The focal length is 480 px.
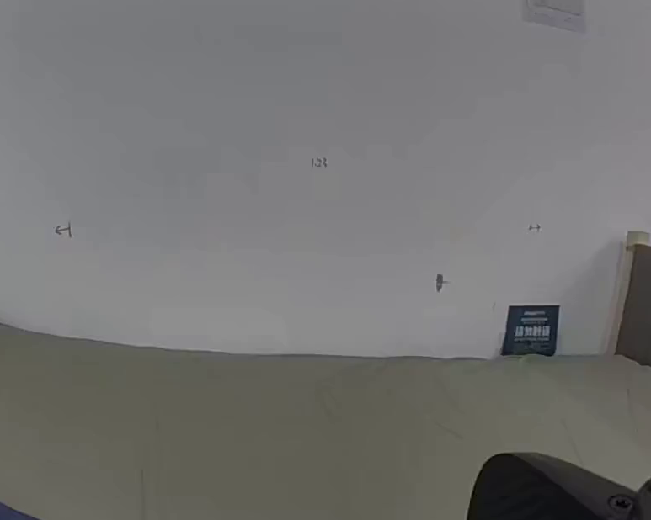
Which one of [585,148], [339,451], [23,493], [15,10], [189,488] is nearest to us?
[23,493]

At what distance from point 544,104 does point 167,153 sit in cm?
101.0

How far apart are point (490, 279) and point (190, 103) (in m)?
0.901

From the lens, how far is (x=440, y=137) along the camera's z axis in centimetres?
117.6

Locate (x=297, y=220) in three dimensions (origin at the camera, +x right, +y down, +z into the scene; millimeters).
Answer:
(-67, -97, 1164)

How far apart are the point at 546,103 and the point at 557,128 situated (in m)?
0.072

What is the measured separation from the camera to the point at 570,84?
1198 mm

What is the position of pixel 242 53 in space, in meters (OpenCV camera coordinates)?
(-0.186, -0.500, 1.070)

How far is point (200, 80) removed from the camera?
1069mm

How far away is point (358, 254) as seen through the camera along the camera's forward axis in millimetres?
1200

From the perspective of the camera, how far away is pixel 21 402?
0.716 metres

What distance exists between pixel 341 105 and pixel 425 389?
2.242ft

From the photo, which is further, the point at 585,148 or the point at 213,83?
the point at 585,148

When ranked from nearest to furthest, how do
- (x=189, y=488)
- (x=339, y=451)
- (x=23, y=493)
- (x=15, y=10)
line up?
(x=23, y=493) < (x=189, y=488) < (x=339, y=451) < (x=15, y=10)

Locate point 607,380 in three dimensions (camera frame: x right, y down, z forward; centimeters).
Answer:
(71.4, 29.9, 106.0)

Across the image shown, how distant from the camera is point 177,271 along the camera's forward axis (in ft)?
3.762

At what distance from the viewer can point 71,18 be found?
3.244 feet

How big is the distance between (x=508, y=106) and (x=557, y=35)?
27.7cm

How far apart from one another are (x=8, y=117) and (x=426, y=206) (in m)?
1.119

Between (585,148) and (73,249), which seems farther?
(585,148)

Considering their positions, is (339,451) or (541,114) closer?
(339,451)

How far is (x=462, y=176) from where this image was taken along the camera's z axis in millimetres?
1203

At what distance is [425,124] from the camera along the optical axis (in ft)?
3.818
